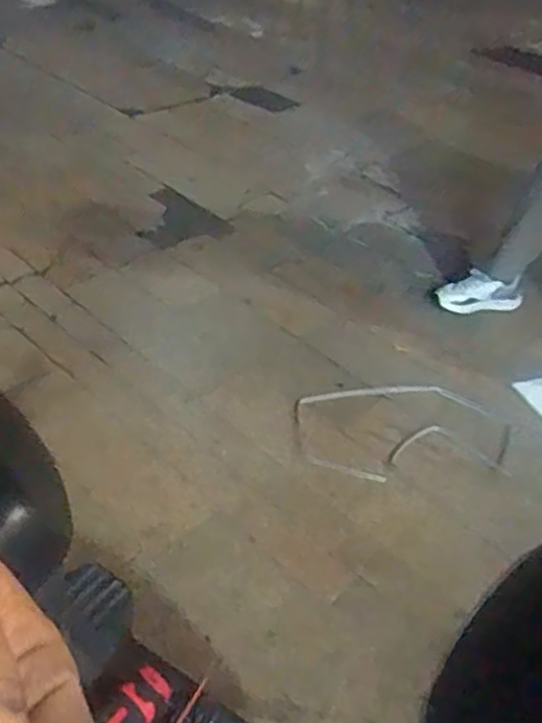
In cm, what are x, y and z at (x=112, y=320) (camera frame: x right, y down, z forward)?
(-42.1, -11.0, 187.5)

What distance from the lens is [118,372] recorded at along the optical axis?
5.696ft

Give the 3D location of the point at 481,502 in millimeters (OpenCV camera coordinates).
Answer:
(461, 310, 1633)

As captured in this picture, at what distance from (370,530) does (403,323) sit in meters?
0.772

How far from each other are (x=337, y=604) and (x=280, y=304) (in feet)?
3.128

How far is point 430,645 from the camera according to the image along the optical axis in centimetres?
131.5

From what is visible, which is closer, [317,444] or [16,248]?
[317,444]

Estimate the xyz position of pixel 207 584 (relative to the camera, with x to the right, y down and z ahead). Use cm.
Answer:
(-12.0, 41.9, 133.8)

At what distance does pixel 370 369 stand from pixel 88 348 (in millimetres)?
725

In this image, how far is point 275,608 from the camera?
4.385 ft

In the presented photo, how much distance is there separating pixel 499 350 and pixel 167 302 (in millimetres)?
976

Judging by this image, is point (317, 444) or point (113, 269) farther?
point (113, 269)

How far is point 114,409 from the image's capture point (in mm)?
1644

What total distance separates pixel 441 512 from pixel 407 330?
24.02 inches

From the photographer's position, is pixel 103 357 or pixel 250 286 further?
pixel 250 286

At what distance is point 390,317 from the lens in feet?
6.980

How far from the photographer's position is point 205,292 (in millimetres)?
2066

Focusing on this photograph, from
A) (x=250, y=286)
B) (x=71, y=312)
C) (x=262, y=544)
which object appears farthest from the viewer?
(x=250, y=286)

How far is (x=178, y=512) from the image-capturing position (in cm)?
146.5

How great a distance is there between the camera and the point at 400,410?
5.942ft

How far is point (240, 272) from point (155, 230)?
306 millimetres

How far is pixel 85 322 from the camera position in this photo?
1848mm

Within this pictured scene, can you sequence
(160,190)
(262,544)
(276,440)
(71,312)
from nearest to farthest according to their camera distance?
(262,544) → (276,440) → (71,312) → (160,190)
